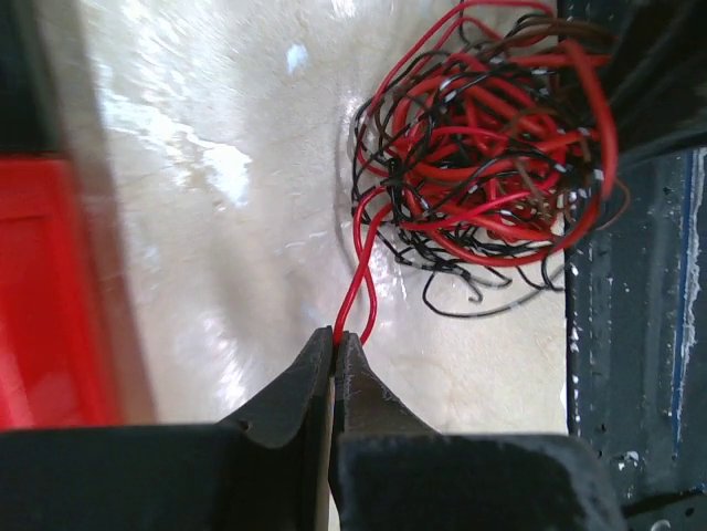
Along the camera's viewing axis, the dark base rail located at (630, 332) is 22 centimetres out.
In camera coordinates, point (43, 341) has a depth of 12 centimetres.
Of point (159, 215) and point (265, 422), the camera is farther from point (159, 215).
